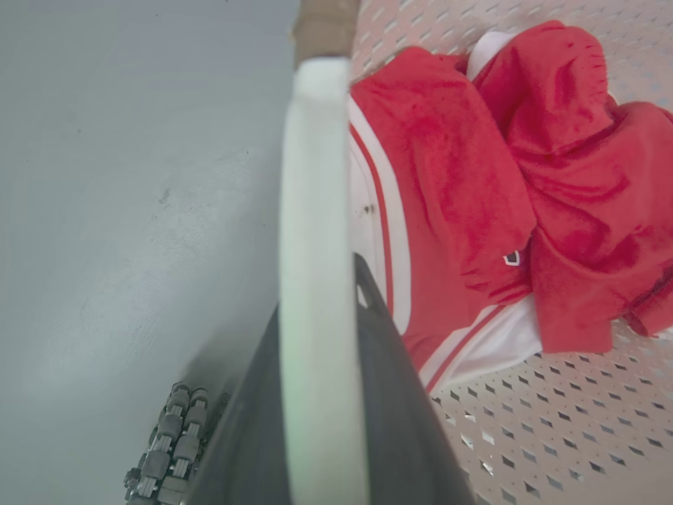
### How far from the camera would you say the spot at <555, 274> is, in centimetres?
~23.5 centimetres

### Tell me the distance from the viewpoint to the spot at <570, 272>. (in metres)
~0.229 metres

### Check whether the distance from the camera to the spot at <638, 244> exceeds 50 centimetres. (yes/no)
no

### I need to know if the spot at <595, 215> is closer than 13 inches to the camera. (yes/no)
yes

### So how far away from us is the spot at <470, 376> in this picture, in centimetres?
~23.8 centimetres

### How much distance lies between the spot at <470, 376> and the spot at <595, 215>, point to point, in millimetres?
~138 millimetres

